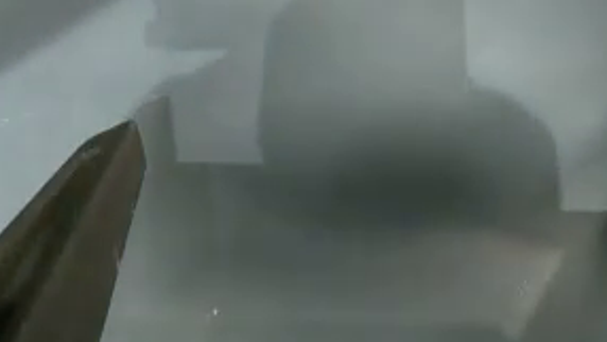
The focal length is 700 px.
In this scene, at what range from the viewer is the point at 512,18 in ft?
0.454

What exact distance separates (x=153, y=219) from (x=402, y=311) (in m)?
0.053

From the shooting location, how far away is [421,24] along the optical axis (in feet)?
0.462

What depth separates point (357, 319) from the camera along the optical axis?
0.439 feet

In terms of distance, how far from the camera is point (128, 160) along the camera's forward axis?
129 mm

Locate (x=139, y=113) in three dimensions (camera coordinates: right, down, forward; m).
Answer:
(-0.033, -0.012, 0.147)

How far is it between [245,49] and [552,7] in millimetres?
63

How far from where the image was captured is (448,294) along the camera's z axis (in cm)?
13.3

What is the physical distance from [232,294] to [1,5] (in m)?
0.080

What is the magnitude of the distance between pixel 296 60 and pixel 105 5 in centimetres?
4.3

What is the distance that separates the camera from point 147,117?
146 mm

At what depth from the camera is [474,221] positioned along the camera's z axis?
0.440 feet

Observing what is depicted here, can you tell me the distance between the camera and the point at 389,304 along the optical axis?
134 millimetres

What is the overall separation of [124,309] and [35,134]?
0.041 m

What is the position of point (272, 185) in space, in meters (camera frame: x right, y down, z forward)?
(-0.005, 0.003, 0.140)

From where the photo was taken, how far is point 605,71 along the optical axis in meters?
0.134

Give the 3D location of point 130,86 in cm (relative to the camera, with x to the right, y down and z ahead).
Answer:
(-3.5, -1.7, 14.8)

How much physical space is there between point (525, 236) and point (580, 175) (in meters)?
0.016
